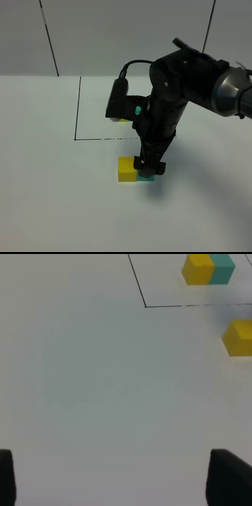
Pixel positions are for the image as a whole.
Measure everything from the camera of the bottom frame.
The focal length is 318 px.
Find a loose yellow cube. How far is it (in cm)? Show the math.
Position in the image: (244, 338)
Edges: (244, 319), (244, 355)
Apparent size = 355 − 319 = 36 px
Real size ≈ 5.4 cm
Distance from the camera = focal length × real size ÷ apparent size = 318 × 5.4 ÷ 36 = 47.7 cm
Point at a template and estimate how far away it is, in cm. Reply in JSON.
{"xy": [165, 288], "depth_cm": 58.2}
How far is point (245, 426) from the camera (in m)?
0.41
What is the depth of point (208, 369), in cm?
46.8
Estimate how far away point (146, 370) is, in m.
0.46
